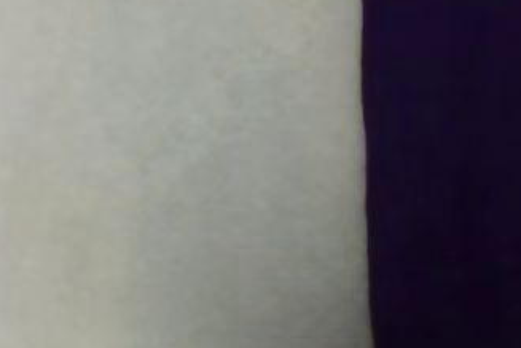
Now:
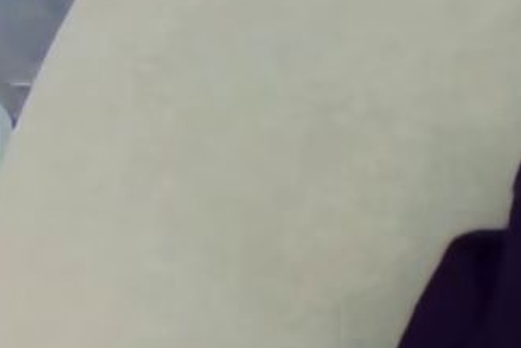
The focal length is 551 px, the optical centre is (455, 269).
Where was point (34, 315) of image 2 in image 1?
out of view
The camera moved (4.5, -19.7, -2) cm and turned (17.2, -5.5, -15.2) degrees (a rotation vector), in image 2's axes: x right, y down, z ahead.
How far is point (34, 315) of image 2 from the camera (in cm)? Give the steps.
In image 1: out of view, so can't triangulate
Depth ≈ 18.0 cm
